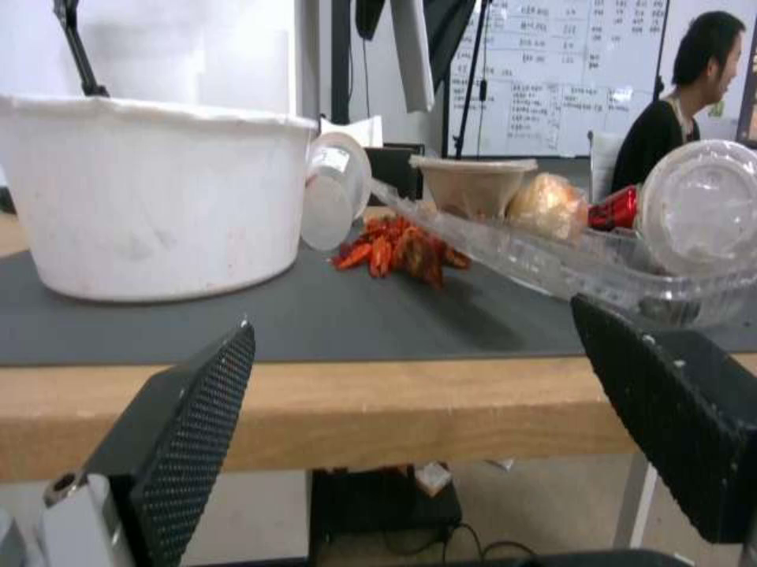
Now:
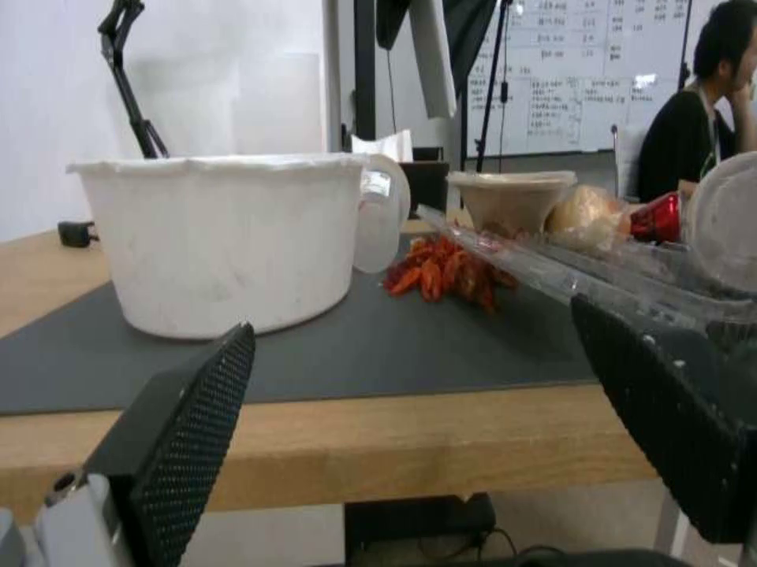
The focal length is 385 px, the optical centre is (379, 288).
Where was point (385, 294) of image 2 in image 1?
[332, 268]
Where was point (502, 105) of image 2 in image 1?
[481, 104]
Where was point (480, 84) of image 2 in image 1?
[462, 84]
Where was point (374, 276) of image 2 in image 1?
[324, 252]
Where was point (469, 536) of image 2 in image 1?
[435, 531]
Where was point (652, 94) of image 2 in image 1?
[628, 105]
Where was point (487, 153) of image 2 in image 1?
[465, 151]
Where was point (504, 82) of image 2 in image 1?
[483, 81]
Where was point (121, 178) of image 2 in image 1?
[23, 115]
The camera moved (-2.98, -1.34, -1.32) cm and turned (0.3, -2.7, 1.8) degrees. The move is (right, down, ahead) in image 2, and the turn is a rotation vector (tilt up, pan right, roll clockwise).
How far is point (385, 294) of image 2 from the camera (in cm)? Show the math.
In image 1: (332, 268)
Lens distortion: small
Corrected for the turn = (332, 268) rotated by (-0.3, 2.7, -1.8) degrees = (350, 271)
Parallax in x = 350 - 385 = -35 px
Pixels from centre = 350 - 379 = -29 px
Depth = (focal length * move right - pixels from centre * move ahead) / parallax = (385 * (-2.98) - (-29) * (-1.32)) / (-35) = (-1147.3 - 38.28) / (-35) = -1185.58 / (-35) = 33.9 cm
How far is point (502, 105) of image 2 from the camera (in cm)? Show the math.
In image 1: (481, 104)
Lens distortion: small, but non-square pixels can throw off triangulation
Depth by eye: about 249.3 cm
